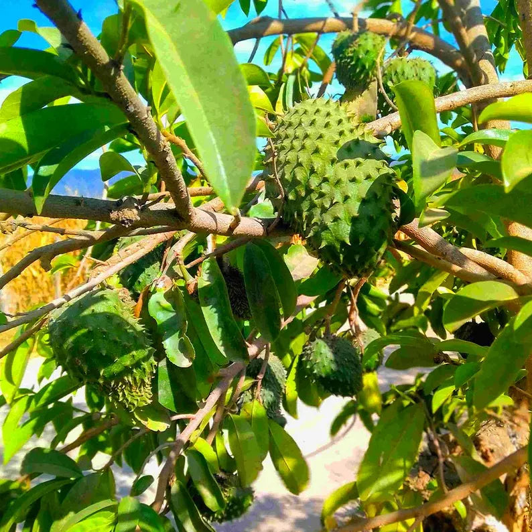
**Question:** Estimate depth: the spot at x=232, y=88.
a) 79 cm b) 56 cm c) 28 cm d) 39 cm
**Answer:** b) 56 cm

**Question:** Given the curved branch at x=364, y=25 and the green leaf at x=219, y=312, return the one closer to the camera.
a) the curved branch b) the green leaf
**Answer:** b) the green leaf

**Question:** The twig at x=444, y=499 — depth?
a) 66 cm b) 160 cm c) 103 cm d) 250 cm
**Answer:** c) 103 cm

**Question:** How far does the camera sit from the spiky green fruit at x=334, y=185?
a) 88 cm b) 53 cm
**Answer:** a) 88 cm

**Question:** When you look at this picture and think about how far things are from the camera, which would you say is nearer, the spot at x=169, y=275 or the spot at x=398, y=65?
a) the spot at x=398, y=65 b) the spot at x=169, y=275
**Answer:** b) the spot at x=169, y=275

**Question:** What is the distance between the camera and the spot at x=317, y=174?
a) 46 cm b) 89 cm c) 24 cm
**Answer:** b) 89 cm

